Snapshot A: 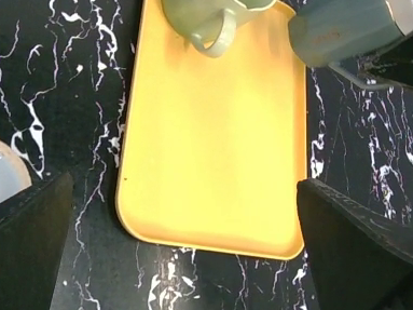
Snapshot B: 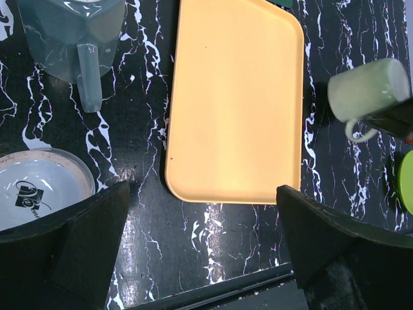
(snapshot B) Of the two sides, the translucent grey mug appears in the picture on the left.
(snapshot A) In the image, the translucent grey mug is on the right.
